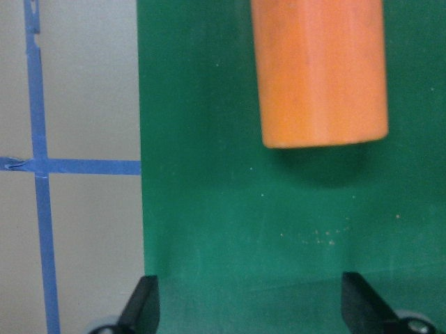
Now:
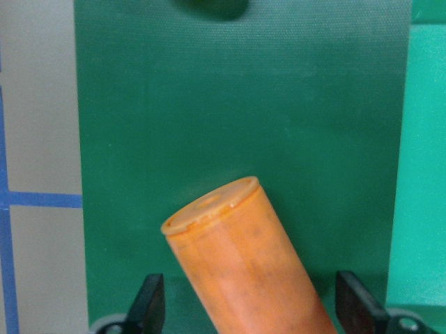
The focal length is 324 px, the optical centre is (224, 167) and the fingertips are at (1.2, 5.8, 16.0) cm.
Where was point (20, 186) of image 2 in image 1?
[59, 153]
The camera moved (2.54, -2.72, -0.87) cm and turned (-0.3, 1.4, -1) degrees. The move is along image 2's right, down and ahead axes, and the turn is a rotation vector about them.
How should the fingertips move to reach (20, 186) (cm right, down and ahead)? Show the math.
Match in image 1: (59, 153)
Lens distortion: small
With the camera's turn undone = (59, 153) rotated by (0.3, -1.4, 1) degrees = (49, 148)
Disparity in y = 148 - 186 = -38 px
Pixels from centre = 148 - 167 = -19 px
Depth = (focal length * move down - pixels from centre * move ahead) / disparity = (324 * (-2.72) - (-19) * (-0.87)) / (-38) = (-881.28 - 16.53) / (-38) = -897.81 / (-38) = 23.6 cm
Right of the camera = (x - centre x) * depth / focal length = (20 - 224) * 23.6 / 324 = -14.9 cm
Down from the camera = (y - centre y) * depth / focal length = (186 - 167) * 23.6 / 324 = 1.4 cm
From the fingertips = (right, down, depth) - fingertips = (-14.9, 1.4, 23.6) - (1.2, 5.8, 16.0) = (-16.1, -4.4, 7.6) cm
Between the fingers? no
